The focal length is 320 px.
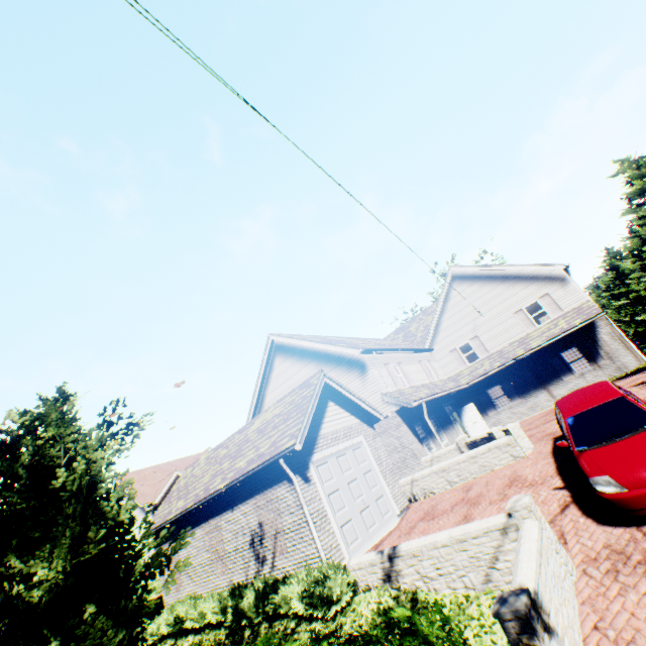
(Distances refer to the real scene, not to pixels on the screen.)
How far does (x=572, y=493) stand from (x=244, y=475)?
904 centimetres

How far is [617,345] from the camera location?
18.5m

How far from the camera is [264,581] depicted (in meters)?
9.52

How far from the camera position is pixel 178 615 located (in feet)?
38.1

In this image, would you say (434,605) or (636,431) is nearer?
(434,605)

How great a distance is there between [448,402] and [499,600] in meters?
18.6

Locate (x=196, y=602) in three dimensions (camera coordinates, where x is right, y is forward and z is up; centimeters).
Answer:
(-452, 1153, -996)

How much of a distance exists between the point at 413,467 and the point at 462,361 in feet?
36.1

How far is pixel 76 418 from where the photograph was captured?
2027 cm

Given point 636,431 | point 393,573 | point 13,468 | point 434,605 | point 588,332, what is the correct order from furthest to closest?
point 588,332
point 393,573
point 636,431
point 434,605
point 13,468

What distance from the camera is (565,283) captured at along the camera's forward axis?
2016cm

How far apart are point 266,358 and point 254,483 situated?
1076cm

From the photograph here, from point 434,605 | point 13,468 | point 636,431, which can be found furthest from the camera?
point 636,431

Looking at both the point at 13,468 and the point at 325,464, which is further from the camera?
the point at 325,464

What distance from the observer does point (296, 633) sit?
7.90 m

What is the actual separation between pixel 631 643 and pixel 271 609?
7955mm

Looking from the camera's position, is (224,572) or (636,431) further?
(224,572)

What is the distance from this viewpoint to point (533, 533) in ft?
18.6

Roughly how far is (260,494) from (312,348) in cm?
977

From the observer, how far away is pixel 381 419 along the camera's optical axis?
13844mm

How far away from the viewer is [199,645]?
7375 mm

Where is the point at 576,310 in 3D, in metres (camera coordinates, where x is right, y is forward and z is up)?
(15.30, 19.47, 0.76)

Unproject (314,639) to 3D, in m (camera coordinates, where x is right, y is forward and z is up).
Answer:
(-0.13, 5.08, -4.97)
